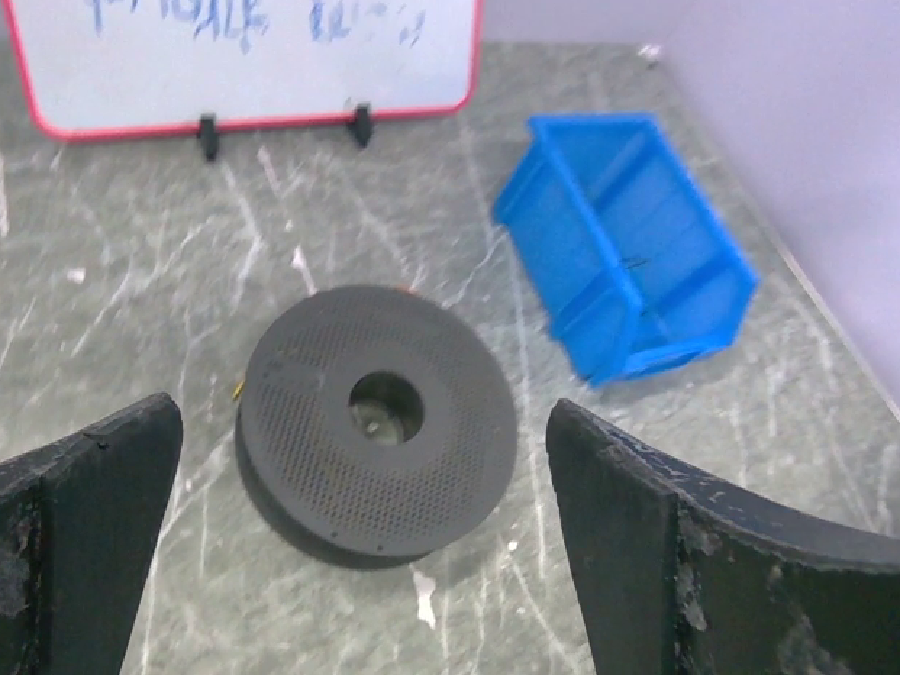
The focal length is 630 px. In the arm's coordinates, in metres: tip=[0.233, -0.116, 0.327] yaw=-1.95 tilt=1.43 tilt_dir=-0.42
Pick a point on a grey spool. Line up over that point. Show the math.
Grey spool: at (374, 414)
Going straight down, the gripper lands at: (236, 593)
Offset right in the image ≈ 0.091 m
Offset up in the image ≈ 0.139 m
Image right, in the arm's axes = (cos(yaw), sin(yaw)) = (cos(-1.95), sin(-1.95)) = (-0.370, -0.929)
Image up, in the arm's axes = (-sin(yaw), cos(yaw)) = (0.929, -0.370)
Move = offset right × image right + offset up × image up = 0.091 × (-0.370, -0.929) + 0.139 × (0.929, -0.370) = (0.095, -0.136) m
Target = tip + move = (0.233, -0.116) + (0.095, -0.136) = (0.328, -0.252) m
Length of the move = √(0.095² + (-0.136)²) = 0.166 m
Lined up to begin with (within 0.02 m)? 0.166 ≥ 0.02, so no
